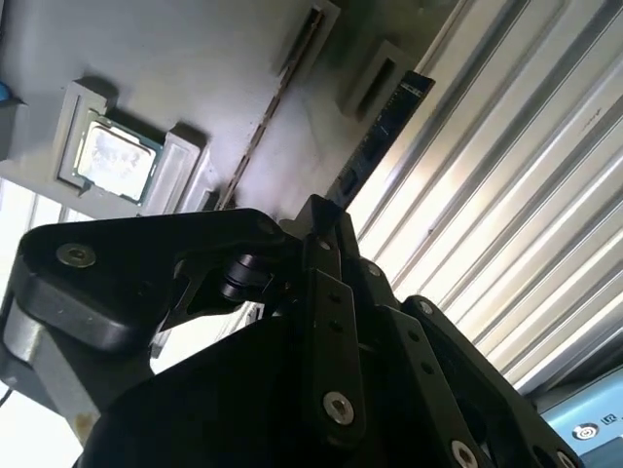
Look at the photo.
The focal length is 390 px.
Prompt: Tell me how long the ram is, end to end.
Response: 5 cm

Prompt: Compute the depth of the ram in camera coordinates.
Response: 14 cm

